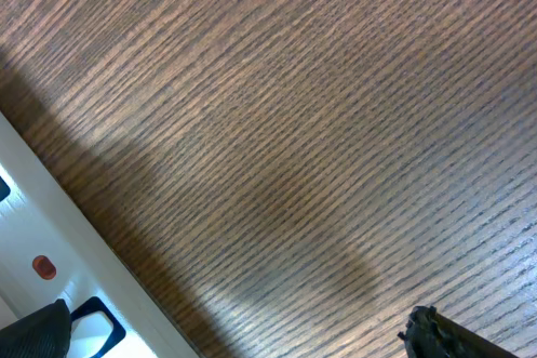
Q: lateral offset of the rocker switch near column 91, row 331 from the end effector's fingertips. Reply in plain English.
About 43 mm to the left.
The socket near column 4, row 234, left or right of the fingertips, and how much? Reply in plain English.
68 mm to the left.
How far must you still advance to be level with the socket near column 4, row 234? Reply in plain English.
The socket near column 4, row 234 is 15 mm ahead.
